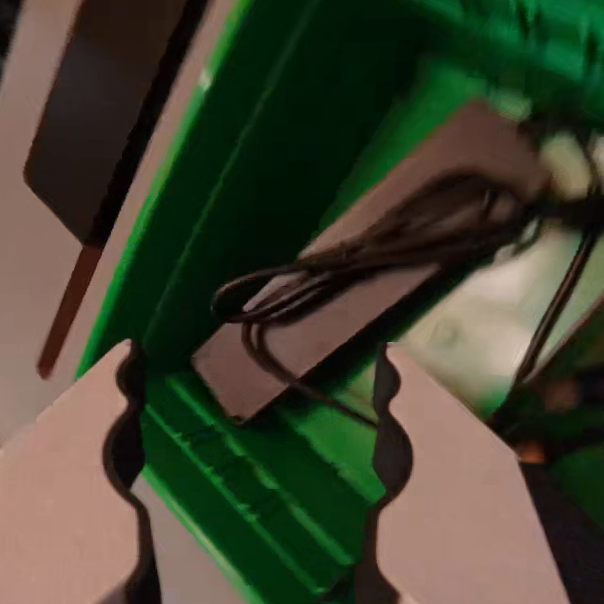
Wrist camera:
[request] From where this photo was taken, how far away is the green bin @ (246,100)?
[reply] approx. 21.4 cm
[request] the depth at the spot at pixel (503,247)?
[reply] approx. 24.1 cm
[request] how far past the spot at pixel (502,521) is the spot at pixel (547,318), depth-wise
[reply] approx. 14.6 cm
